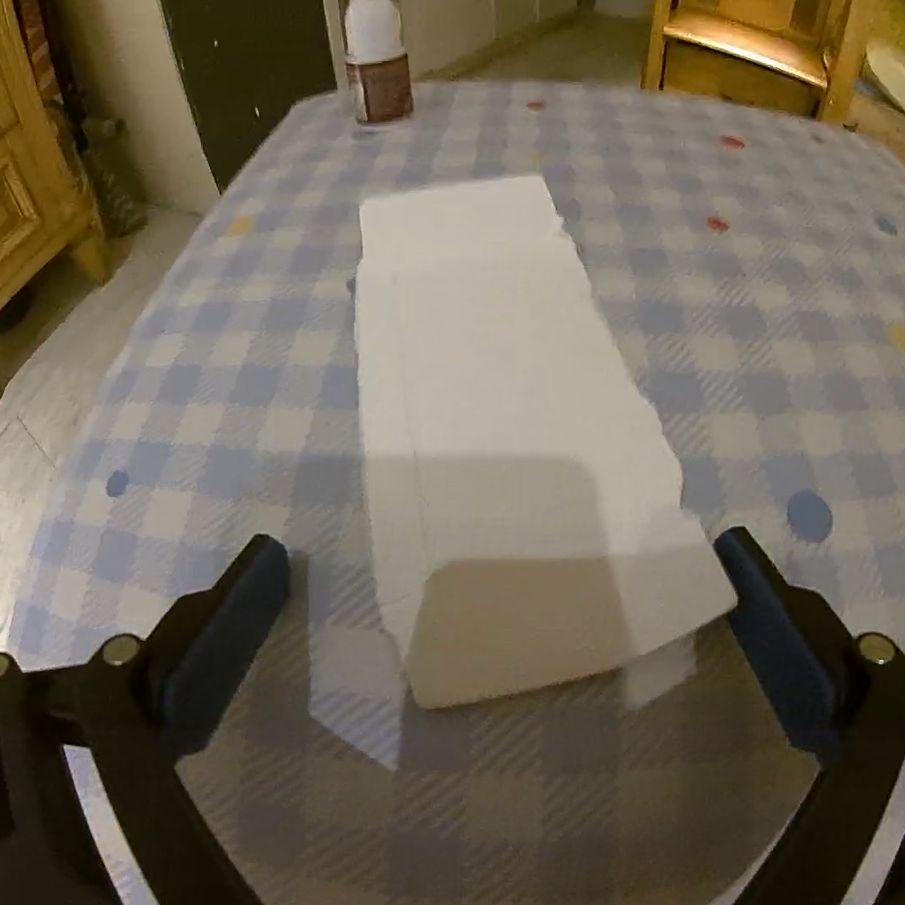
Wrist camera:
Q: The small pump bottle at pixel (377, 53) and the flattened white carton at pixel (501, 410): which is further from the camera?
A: the small pump bottle
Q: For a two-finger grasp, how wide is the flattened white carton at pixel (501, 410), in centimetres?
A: around 8.0 cm
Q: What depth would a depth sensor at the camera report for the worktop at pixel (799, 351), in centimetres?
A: around 15.4 cm
